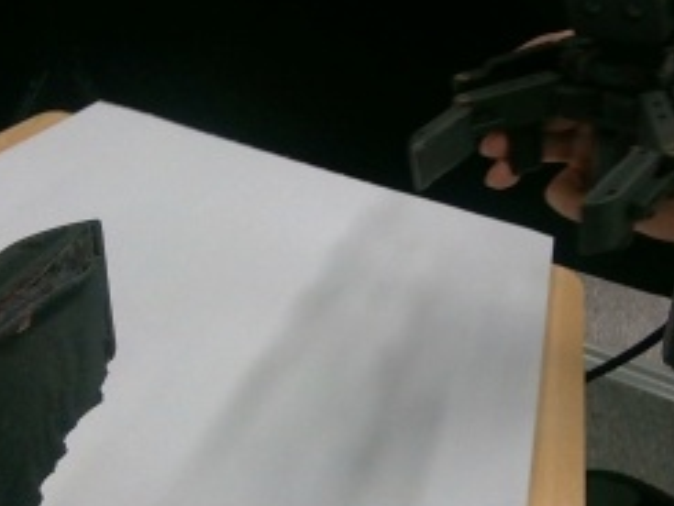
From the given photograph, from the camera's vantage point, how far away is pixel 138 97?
1.49 metres

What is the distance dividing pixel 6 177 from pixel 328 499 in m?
0.39

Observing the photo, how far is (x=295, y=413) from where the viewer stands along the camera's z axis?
14.34 inches

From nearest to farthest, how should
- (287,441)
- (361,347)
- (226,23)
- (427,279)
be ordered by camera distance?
1. (287,441)
2. (361,347)
3. (427,279)
4. (226,23)

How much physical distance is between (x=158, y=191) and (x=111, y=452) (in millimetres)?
268

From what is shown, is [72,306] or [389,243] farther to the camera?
[389,243]

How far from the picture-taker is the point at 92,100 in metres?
1.53

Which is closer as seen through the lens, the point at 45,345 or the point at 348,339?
the point at 45,345

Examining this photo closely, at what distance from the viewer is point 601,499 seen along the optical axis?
0.40 meters

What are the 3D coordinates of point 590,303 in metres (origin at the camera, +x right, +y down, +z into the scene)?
(0.640, 0.128, 1.518)

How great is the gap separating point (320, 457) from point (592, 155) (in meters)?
0.22

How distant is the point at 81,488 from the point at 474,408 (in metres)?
0.23

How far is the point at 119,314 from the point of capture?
405mm

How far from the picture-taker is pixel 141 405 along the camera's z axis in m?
0.35

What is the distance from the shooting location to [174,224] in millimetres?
498

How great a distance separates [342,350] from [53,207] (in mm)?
272

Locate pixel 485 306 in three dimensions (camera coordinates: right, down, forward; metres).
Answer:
(0.117, 0.042, 0.473)

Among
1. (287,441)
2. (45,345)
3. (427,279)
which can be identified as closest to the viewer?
(45,345)

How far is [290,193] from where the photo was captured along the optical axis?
56.1 cm

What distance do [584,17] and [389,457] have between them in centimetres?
25.4

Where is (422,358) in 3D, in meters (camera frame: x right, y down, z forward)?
(0.059, 0.073, 0.418)

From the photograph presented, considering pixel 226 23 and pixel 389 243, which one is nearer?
pixel 389 243

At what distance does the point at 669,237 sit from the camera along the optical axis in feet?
1.13
